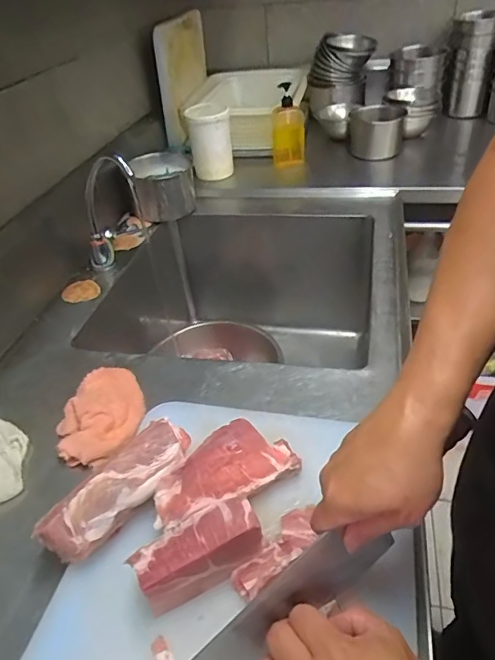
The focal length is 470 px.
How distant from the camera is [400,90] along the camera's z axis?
4.609ft

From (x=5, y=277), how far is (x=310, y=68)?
45.53 inches

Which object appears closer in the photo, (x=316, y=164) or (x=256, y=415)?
(x=256, y=415)

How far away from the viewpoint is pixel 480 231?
0.39 m

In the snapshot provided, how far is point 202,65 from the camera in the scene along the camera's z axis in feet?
5.14

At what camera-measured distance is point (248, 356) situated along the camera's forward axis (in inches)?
45.87

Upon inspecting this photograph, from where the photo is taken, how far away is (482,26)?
1.36 m

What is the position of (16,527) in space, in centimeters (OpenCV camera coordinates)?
(-27.8, 23.8, 57.7)

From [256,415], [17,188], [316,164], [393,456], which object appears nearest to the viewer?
[393,456]

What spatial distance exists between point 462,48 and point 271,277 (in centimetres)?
91.9

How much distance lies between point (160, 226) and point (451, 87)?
1.03 meters

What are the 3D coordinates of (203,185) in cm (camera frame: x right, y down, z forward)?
(-11.5, -38.0, 125.0)

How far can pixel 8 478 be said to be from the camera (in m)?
0.61

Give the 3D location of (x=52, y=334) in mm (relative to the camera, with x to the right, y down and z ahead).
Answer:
(-341, 7, 838)

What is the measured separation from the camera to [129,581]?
0.48m

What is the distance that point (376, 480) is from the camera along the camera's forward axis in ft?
1.16

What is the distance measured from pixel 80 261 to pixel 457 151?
4.287 ft

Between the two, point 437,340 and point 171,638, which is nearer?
point 437,340

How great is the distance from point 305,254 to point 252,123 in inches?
17.69

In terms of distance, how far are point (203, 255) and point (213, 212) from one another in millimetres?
110

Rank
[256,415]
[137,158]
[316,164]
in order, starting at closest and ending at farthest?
[256,415] → [137,158] → [316,164]

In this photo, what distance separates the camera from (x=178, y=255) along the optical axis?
46.84 inches
